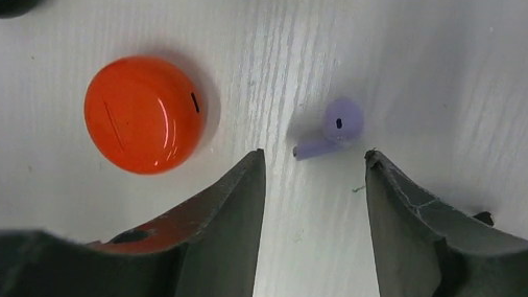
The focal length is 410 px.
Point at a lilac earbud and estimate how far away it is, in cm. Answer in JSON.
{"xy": [344, 116], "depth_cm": 14.9}
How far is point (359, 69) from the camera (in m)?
0.152
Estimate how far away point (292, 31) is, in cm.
15.4
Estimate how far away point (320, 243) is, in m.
0.175
